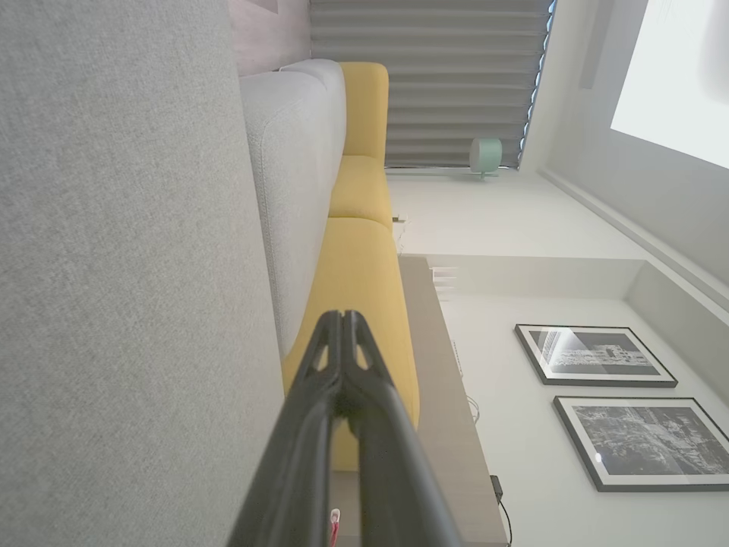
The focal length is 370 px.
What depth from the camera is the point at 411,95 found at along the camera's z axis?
124.36 inches

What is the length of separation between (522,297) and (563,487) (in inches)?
42.73

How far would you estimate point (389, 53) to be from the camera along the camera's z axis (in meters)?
3.010

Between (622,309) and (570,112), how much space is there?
1790mm

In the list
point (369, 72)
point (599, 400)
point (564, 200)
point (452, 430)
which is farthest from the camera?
point (564, 200)

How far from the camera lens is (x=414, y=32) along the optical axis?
9.689 feet

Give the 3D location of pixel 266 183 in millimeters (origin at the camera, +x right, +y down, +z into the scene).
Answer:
(-167, -154, 620)

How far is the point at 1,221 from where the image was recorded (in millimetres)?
123

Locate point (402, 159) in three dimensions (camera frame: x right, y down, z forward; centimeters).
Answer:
(34.3, -103.8, 337.3)

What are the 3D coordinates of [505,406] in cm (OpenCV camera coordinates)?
(56.5, 53.8, 154.7)

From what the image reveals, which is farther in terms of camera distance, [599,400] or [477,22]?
[477,22]

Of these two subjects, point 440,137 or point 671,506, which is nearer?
point 671,506

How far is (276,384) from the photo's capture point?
55.6 cm

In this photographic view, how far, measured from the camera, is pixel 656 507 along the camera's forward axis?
1.216 metres

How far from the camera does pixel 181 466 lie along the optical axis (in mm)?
262

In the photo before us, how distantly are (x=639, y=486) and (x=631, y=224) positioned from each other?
1635 millimetres

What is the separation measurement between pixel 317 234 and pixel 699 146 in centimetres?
194.1

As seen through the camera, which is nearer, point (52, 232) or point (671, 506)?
point (52, 232)

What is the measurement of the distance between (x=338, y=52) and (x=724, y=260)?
285.6 cm

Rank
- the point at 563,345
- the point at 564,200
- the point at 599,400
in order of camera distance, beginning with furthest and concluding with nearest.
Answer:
the point at 564,200, the point at 563,345, the point at 599,400

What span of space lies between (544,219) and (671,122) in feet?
2.641

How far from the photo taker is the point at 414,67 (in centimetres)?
306.8

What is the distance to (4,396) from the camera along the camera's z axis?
129 mm
